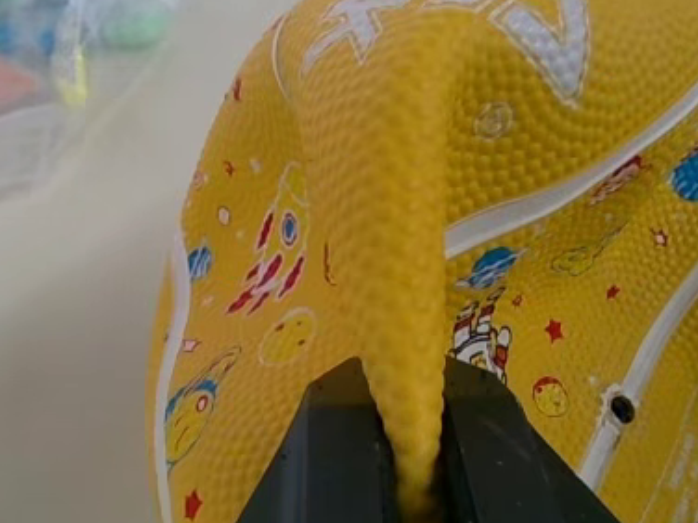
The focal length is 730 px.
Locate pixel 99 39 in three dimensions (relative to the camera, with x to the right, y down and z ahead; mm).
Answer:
(-127, -112, 371)

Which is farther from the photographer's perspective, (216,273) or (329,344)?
(216,273)

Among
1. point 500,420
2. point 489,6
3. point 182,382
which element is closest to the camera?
point 500,420

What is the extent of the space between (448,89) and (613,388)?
0.088 m

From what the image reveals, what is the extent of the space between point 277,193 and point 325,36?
0.042m

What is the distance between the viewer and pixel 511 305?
0.446 ft

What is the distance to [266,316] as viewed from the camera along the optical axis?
0.409 feet

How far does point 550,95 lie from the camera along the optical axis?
0.333 feet

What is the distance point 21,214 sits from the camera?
29.3cm

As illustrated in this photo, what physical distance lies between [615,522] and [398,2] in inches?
2.68

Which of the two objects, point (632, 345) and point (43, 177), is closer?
point (632, 345)

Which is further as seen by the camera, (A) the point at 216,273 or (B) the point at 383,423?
(A) the point at 216,273

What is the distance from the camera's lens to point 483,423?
0.227 feet

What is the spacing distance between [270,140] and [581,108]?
2.30 inches

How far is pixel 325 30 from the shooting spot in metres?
0.103

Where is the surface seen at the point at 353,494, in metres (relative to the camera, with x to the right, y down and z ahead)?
(0.000, 0.020, 0.062)

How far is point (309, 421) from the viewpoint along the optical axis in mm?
70

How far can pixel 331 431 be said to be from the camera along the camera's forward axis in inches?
2.68

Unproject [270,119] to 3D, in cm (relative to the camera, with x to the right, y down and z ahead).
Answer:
(-1.5, -2.6, 13.9)

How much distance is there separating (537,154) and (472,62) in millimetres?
19

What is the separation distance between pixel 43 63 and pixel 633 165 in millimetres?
307

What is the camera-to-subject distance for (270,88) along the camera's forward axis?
137 mm

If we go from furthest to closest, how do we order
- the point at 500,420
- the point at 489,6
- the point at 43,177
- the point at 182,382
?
the point at 43,177 > the point at 182,382 > the point at 489,6 > the point at 500,420
